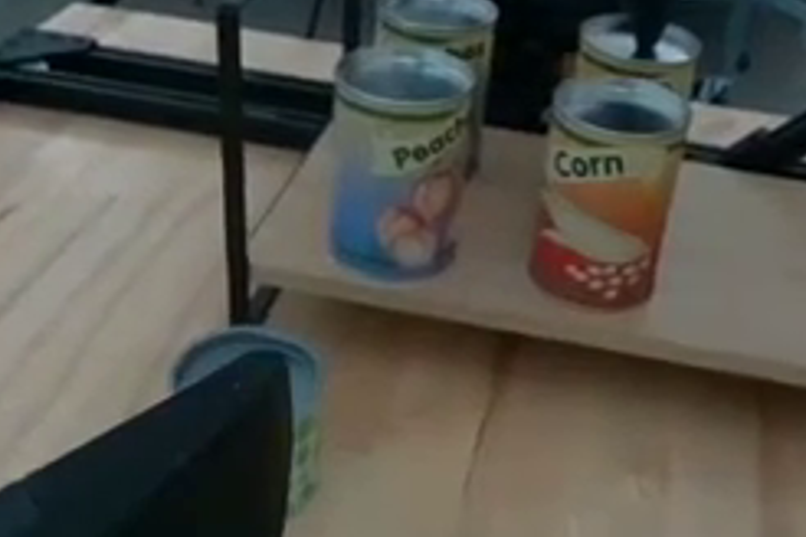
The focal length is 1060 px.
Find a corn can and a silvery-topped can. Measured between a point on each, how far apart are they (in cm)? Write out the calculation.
Corn can: pixel (617, 122), depth ≈ 49.8 cm
Silvery-topped can: pixel (434, 14), depth ≈ 57.5 cm
Offset across the image ≈ 11.4 cm
Depth offset = 57.5 - 49.8 = 7.7 cm
Distance = sqrt(offset across the image^2 + depth offset^2) = sqrt(11.4^2 + 7.7^2) = 13.8 cm
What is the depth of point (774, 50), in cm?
331.3
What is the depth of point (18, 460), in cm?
47.6
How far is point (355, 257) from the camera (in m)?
0.544
